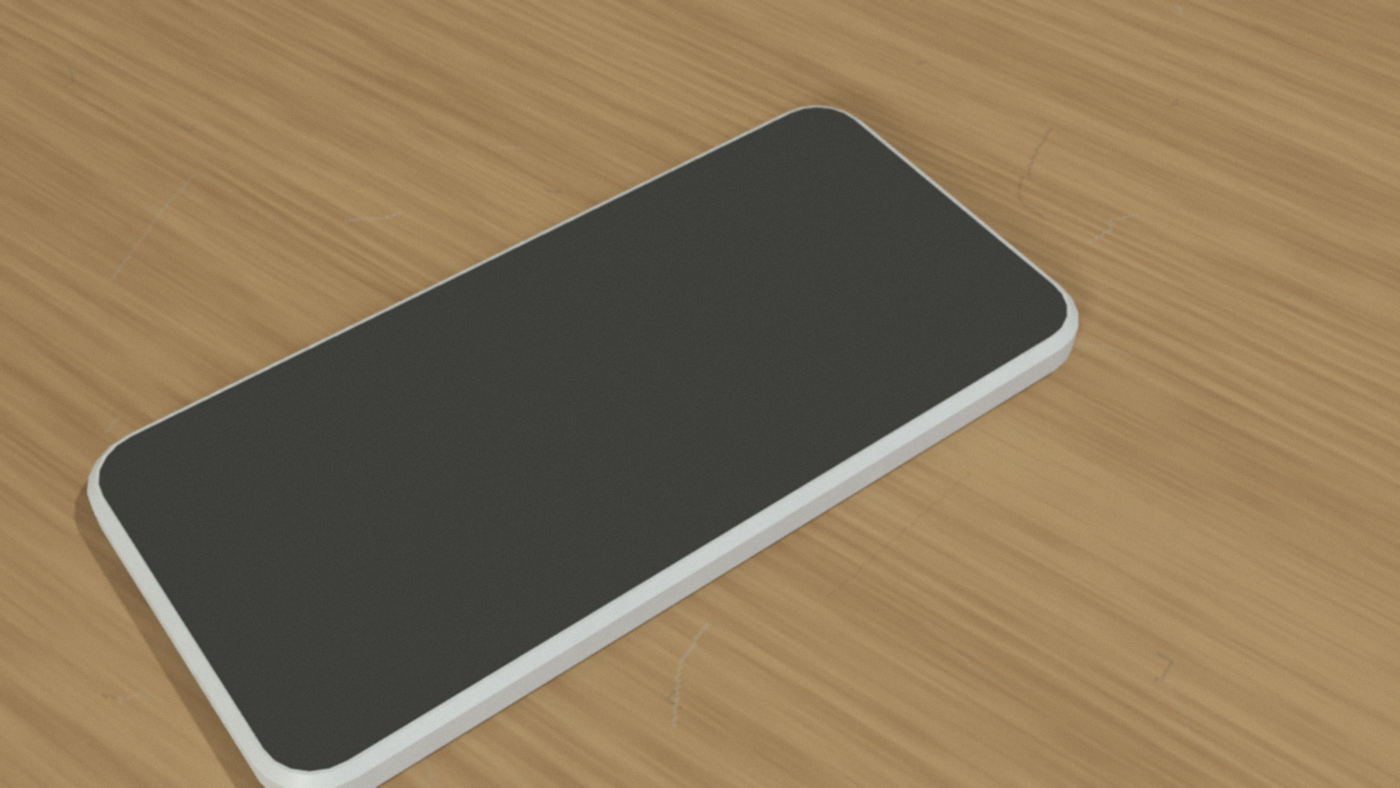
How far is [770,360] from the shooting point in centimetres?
26.8

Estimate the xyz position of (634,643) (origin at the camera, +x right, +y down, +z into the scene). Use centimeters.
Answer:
(-0.9, 3.6, 24.4)

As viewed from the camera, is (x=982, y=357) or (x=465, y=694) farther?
(x=982, y=357)

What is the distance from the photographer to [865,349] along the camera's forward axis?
27.0 centimetres

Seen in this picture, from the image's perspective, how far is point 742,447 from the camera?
0.26m

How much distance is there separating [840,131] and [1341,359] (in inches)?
3.71

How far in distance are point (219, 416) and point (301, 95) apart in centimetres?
8.7

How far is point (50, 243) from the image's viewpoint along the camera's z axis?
296mm

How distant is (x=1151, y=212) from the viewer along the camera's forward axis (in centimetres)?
30.3

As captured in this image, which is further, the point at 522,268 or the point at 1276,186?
the point at 1276,186

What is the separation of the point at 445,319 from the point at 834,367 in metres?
0.06

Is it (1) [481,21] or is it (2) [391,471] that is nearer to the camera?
(2) [391,471]

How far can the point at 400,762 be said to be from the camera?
0.23 meters

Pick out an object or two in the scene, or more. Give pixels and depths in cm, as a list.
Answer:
- phone (564, 441): 25.7 cm

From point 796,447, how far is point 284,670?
0.08 metres

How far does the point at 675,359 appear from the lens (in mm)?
268

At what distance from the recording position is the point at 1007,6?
34.2cm

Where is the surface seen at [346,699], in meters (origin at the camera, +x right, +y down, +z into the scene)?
(-0.048, 0.041, 0.228)
